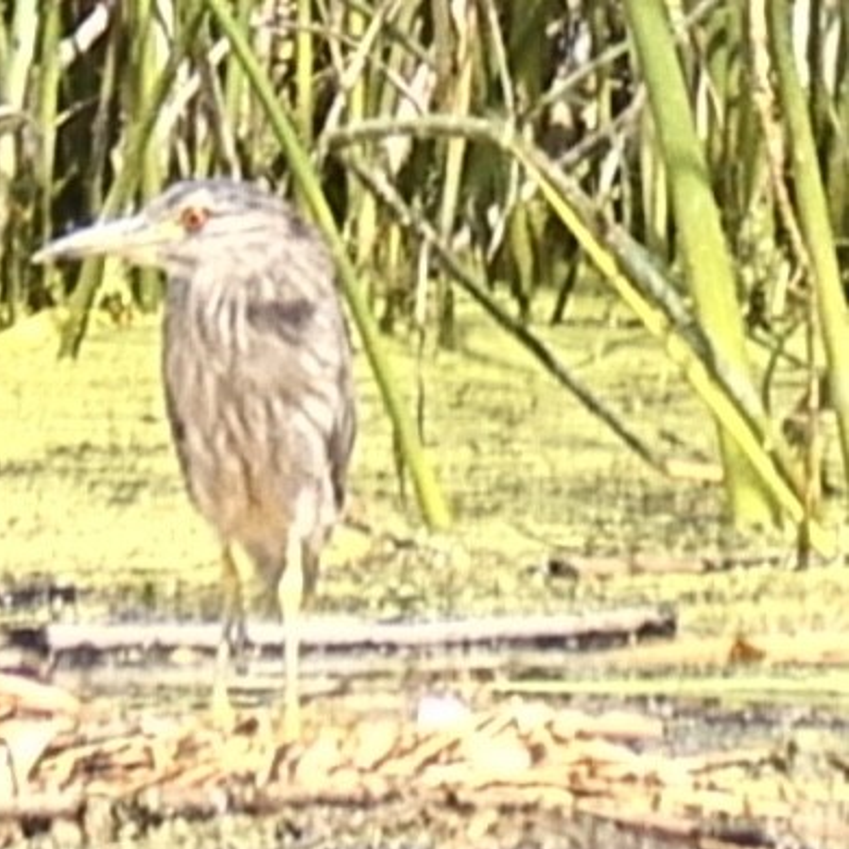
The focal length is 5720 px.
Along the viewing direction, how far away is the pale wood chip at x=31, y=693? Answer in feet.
16.0
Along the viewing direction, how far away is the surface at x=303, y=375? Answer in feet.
15.9
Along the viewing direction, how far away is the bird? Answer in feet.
15.9
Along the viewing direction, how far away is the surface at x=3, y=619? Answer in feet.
16.7
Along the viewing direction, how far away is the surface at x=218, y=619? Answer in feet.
16.6
